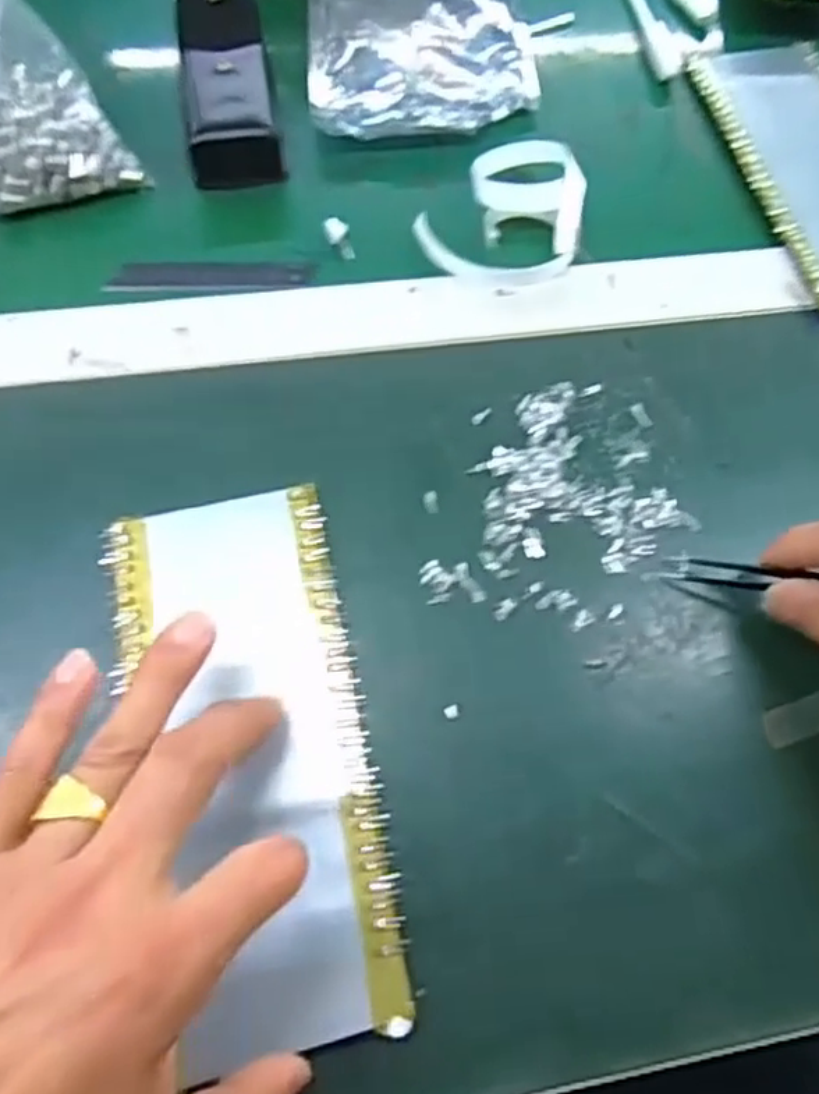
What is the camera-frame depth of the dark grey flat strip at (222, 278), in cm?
43.5
